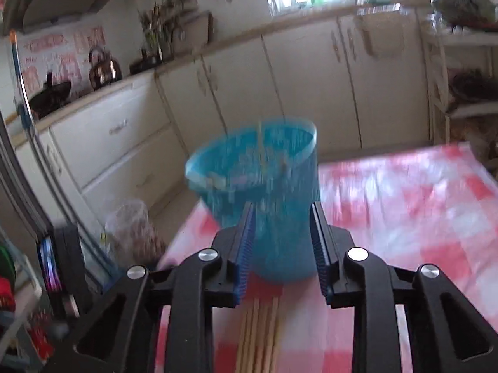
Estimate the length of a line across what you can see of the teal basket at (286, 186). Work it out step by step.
True size ~ 10.7 cm
Opposite edges: (206, 204), (319, 199)
Apparent size = sqrt((319 - 206)**2 + (204 - 199)**2) = 113 px
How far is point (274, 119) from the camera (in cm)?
128.8
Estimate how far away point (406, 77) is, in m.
0.992
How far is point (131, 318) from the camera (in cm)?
4.4
